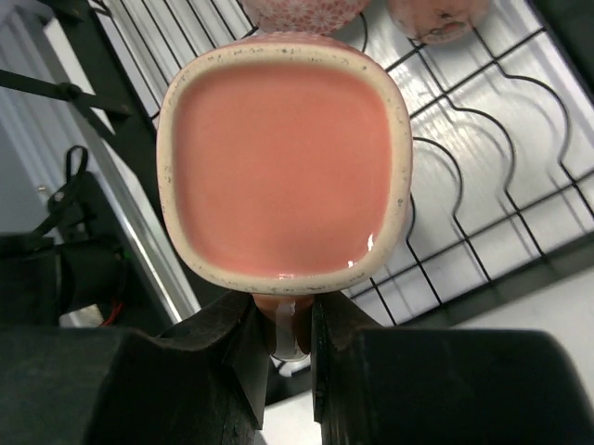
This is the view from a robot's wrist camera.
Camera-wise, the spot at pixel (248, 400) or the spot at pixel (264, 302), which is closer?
the spot at pixel (248, 400)
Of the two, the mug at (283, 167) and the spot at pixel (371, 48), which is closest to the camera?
the mug at (283, 167)
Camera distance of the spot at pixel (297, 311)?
106 millimetres
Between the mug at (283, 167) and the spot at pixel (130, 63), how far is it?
332 millimetres
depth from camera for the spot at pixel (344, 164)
85 millimetres
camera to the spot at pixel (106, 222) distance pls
364 millimetres
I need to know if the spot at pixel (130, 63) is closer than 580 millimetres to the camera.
yes
